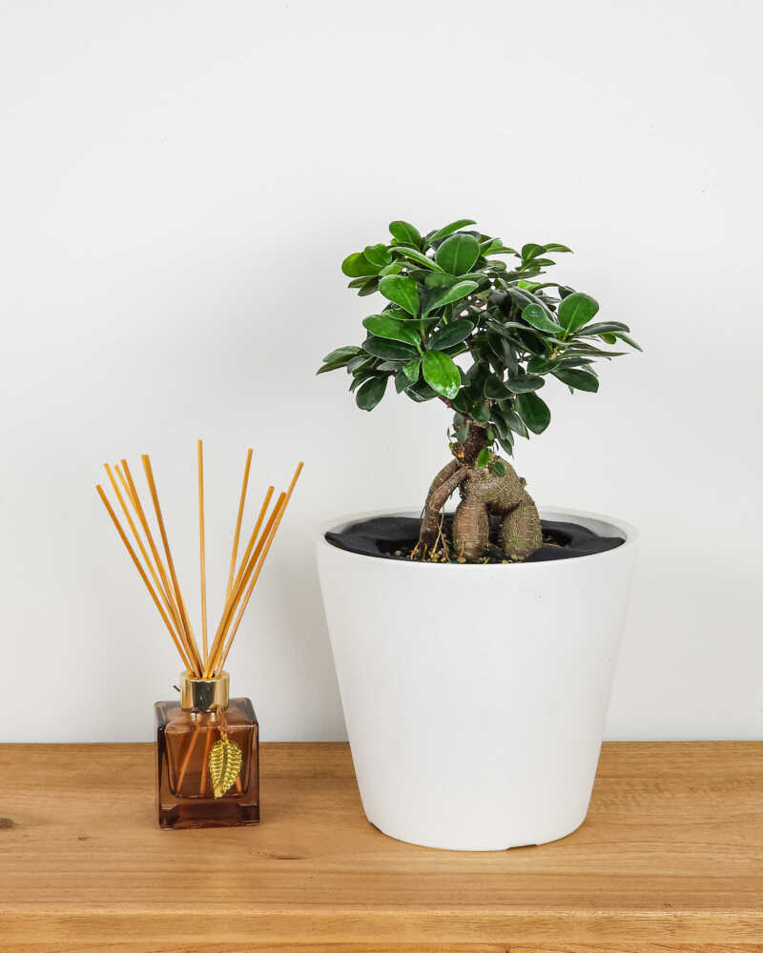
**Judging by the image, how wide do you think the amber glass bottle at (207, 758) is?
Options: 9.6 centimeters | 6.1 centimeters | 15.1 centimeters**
6.1 centimeters

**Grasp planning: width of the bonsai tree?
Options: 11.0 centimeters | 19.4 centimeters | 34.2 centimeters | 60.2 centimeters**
19.4 centimeters

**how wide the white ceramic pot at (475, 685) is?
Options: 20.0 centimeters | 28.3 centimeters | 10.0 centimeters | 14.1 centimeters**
20.0 centimeters

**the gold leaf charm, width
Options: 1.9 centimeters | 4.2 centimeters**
1.9 centimeters

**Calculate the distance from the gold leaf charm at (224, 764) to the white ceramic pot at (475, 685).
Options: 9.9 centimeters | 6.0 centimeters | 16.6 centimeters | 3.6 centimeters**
16.6 centimeters

